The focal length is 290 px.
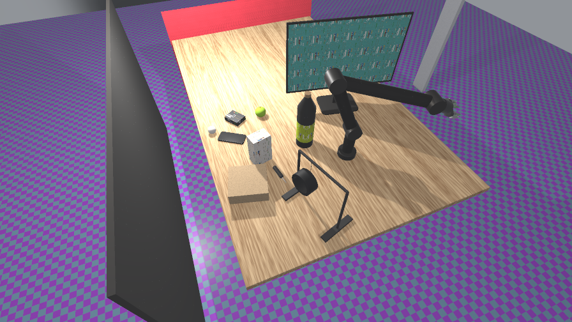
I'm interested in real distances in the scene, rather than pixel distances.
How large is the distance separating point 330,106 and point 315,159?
41.6cm

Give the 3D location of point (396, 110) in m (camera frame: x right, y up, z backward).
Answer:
(0.641, 0.292, -1.665)

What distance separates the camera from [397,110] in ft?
5.475

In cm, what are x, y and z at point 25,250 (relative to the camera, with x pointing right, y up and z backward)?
(-180.3, -61.6, -197.8)

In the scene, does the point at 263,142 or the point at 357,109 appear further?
the point at 357,109

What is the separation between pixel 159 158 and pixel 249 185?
0.899m

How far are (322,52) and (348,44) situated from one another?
137mm

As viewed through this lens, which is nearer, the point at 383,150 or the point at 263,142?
the point at 263,142

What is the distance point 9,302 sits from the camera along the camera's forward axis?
5.780 ft

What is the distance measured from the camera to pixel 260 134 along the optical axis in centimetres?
130.5

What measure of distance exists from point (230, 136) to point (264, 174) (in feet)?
1.171

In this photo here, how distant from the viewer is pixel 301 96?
1749mm

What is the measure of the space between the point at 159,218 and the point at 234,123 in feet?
2.010

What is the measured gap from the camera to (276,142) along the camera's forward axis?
58.91 inches

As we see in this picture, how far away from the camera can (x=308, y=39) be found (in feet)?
4.454

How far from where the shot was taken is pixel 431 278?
6.107 ft

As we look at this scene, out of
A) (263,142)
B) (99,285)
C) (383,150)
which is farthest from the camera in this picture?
(99,285)

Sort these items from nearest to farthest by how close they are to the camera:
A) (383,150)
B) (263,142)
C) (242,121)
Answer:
(263,142), (383,150), (242,121)

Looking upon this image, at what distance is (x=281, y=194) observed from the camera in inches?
50.69

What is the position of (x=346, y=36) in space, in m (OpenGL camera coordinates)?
(0.291, 0.602, -1.380)

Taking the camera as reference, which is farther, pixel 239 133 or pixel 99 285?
pixel 99 285

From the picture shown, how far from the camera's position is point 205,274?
73.79 inches

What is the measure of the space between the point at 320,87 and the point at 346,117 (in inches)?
17.07
